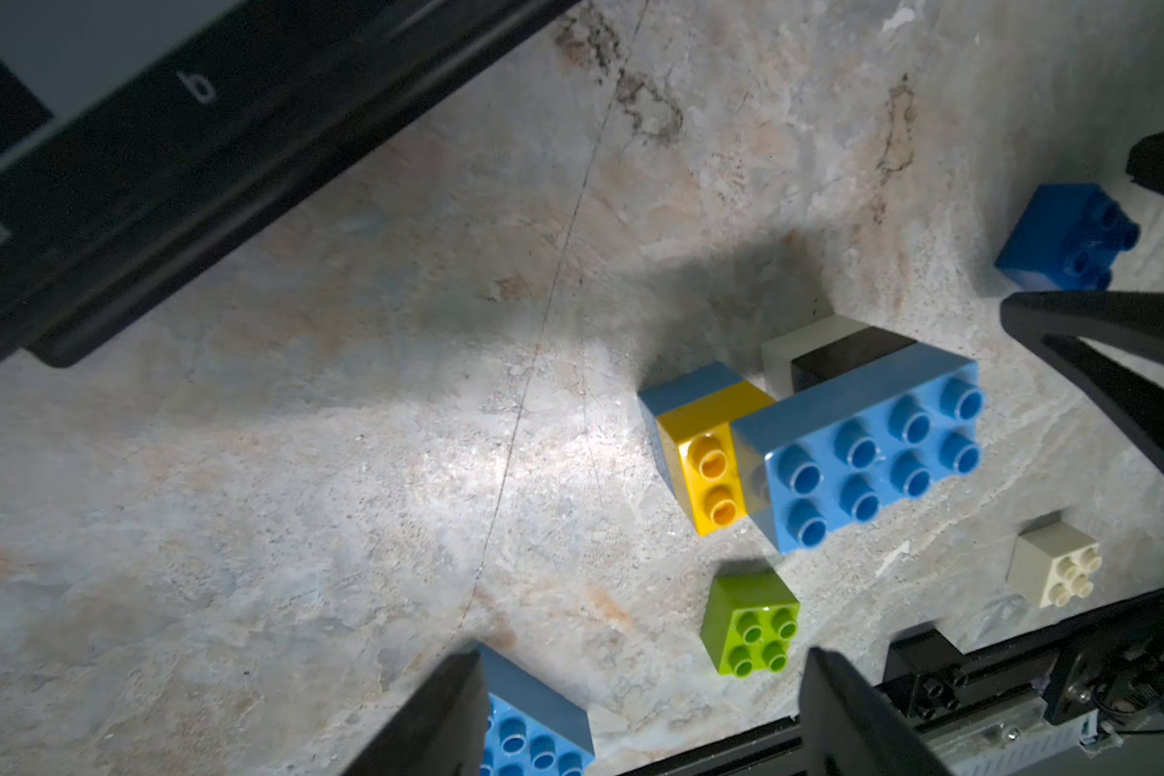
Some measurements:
Say how far the small light blue brick seen at (538,739) is from the blue lego brick seen at (849,447).
=> 15.2 centimeters
What would a ruler say the blue lego brick seen at (849,447) is, lengthwise?
=> 6.7 centimeters
What's the z-distance of the blue lego brick seen at (849,447) from the camera?
=> 11.8 centimeters
